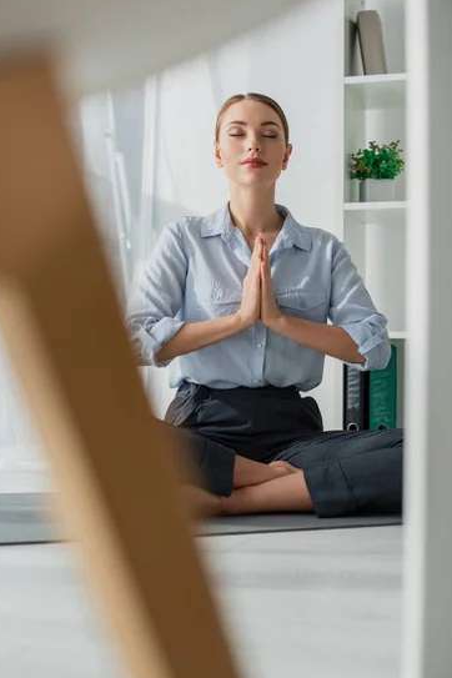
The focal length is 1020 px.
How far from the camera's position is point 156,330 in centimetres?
211

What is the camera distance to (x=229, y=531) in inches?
67.2

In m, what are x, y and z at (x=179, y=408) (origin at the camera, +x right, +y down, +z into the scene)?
(-0.10, 0.15, 2.19)

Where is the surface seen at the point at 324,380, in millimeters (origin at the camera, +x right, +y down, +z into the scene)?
(294, 124, 3071)

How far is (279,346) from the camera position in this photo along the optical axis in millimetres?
2229

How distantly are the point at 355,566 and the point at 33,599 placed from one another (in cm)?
45

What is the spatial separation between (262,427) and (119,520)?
181 cm

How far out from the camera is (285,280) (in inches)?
89.5

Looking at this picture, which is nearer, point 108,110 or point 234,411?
point 234,411

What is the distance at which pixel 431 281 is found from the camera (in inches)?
26.1

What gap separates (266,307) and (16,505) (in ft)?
2.17

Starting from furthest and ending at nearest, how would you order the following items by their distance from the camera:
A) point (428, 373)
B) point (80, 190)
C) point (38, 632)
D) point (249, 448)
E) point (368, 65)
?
1. point (368, 65)
2. point (249, 448)
3. point (38, 632)
4. point (428, 373)
5. point (80, 190)

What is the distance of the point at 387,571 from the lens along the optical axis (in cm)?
136

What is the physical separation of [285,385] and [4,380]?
1.15m

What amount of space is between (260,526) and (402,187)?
1698 mm

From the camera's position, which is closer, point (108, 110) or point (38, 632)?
point (38, 632)

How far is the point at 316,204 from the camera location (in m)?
3.23

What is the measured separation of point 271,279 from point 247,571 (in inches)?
36.1

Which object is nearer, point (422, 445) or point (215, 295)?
point (422, 445)

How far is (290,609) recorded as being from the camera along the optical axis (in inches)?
44.7

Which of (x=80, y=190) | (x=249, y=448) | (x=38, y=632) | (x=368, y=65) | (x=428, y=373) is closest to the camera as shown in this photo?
(x=80, y=190)

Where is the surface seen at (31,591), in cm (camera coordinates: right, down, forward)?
(-24, 31, 125)

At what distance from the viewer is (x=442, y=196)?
0.66 metres
